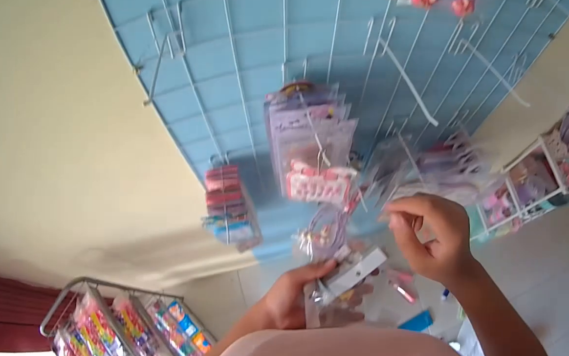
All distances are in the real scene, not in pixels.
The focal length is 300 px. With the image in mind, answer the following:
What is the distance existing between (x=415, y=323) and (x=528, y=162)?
2.794ft

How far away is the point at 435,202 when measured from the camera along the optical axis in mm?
246

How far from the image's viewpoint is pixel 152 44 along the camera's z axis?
28.4cm

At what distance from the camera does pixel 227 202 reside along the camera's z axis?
1.608 ft

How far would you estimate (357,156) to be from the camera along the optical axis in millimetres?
542

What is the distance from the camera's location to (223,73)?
1.168ft

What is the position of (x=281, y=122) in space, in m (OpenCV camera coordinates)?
(-0.005, -0.069, 0.366)

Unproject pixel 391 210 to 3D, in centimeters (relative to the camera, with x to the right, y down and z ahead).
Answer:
(9.6, 2.8, 25.9)

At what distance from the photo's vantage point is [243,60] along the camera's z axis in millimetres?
350

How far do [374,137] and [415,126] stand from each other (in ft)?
0.291

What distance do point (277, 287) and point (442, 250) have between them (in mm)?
207

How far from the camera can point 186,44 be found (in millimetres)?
299

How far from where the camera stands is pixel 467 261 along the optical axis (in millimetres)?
262

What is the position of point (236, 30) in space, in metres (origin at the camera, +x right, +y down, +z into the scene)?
(-0.059, -0.166, 0.306)

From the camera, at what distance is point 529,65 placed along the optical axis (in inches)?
15.87

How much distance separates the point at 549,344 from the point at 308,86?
1652 millimetres
